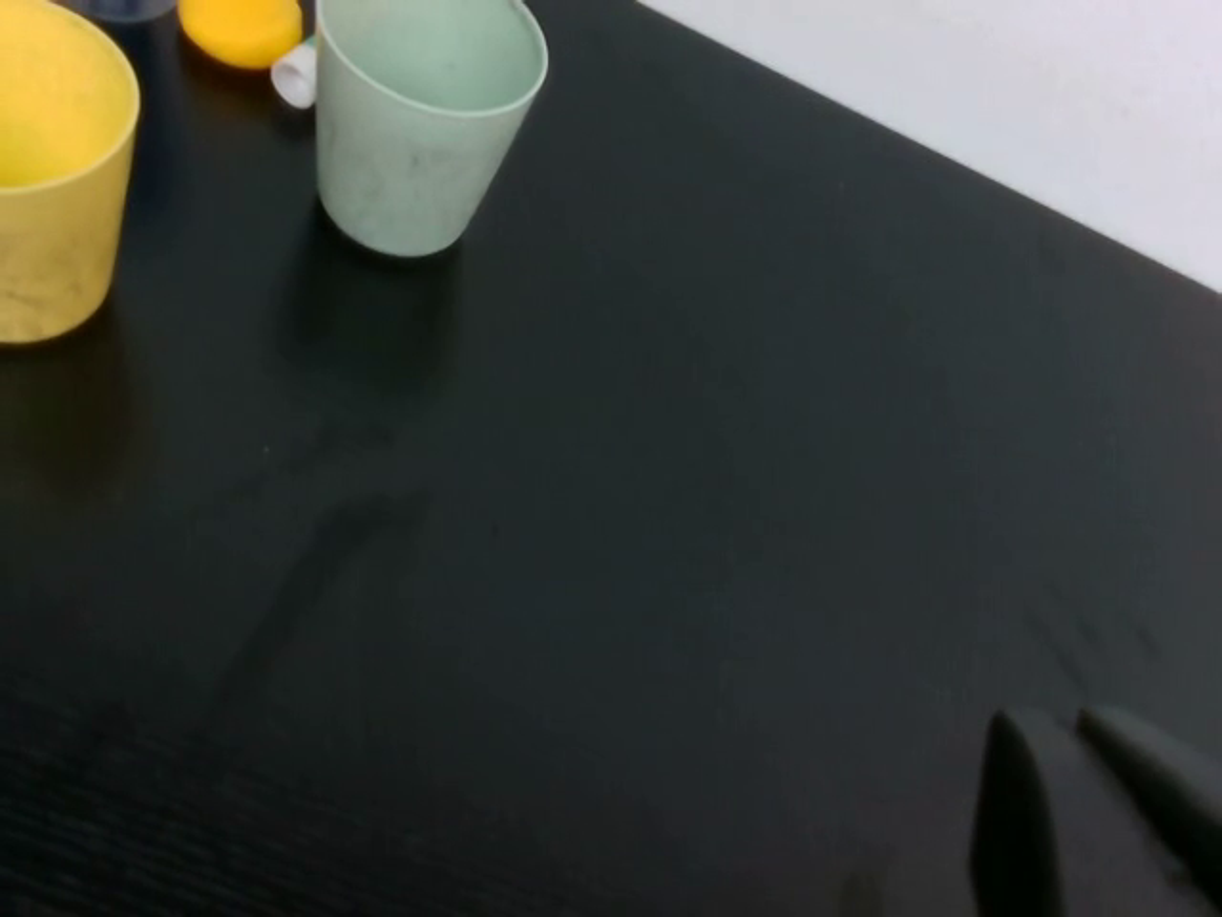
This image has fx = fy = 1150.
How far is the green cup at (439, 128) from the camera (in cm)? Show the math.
Physical span ≈ 7.4 cm
Endpoints: (316, 128), (520, 128)
Span in the image = 520 - 316 = 204 px
Distance = focal length × physical span / span in the image = 1150 × 7.4 / 204 = 41.7 cm
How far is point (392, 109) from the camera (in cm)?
38.5
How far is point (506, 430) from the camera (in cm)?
43.6
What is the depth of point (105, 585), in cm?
35.4
